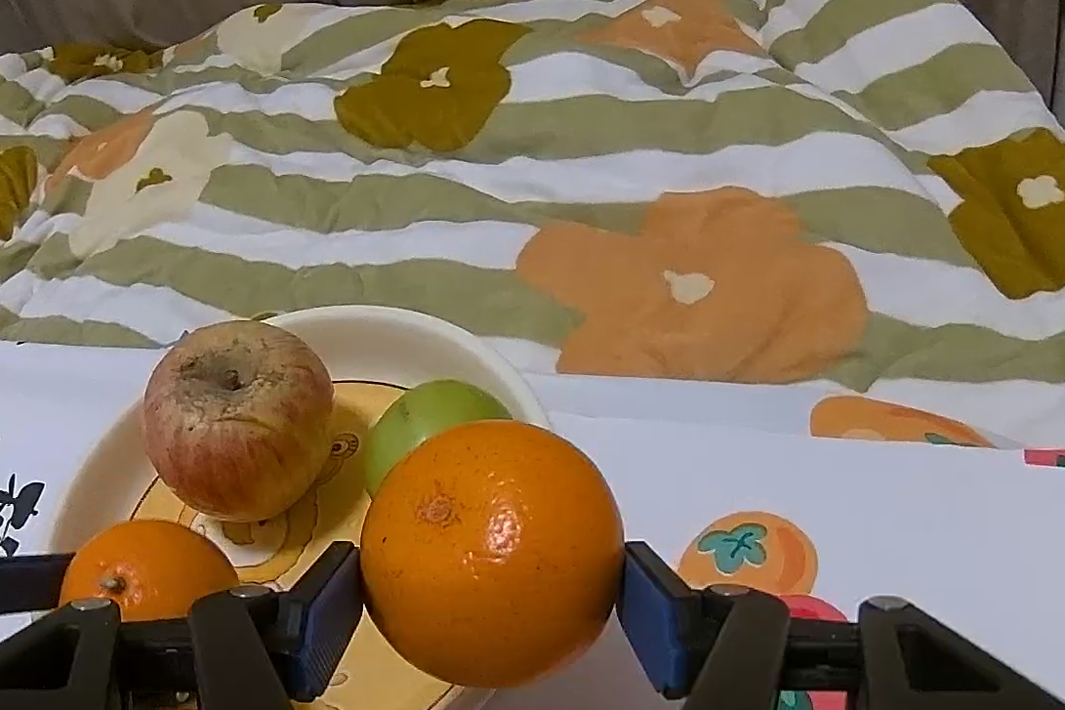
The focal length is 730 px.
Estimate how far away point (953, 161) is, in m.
0.613
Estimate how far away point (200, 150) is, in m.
0.893
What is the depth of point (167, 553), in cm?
20.1
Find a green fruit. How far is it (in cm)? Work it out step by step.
Pixel: (431, 406)
Opposite edges: (363, 458), (482, 391)
Apparent span = sqrt((482 - 363)^2 + (458 - 391)^2) = 137 px
Real span: about 4.4 cm
Distance from the camera = focal length * real span / apparent span = 730 * 4.4 / 137 = 23.4 cm
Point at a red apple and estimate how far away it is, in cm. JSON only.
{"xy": [236, 406], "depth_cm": 22.9}
